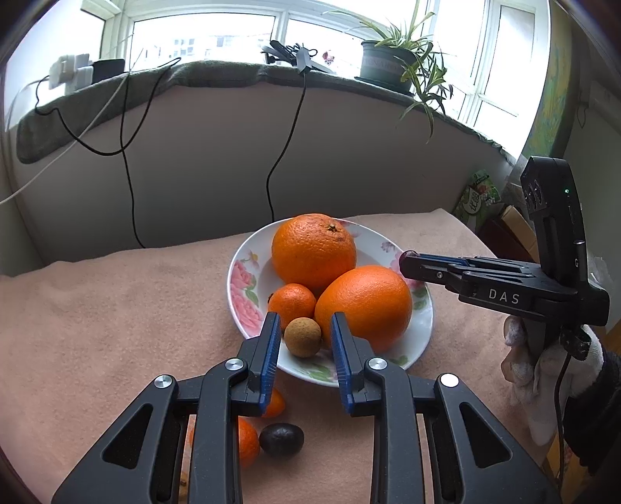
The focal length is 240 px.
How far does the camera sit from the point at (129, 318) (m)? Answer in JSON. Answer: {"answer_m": 0.158}
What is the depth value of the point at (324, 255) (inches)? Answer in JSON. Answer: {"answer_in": 7.0}
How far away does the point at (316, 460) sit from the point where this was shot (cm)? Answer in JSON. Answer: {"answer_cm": 11.3}
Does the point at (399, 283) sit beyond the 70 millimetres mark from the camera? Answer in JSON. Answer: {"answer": true}
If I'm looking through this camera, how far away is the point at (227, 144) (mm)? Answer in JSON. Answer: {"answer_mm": 307}
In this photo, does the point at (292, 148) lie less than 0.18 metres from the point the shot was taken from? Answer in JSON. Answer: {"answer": false}
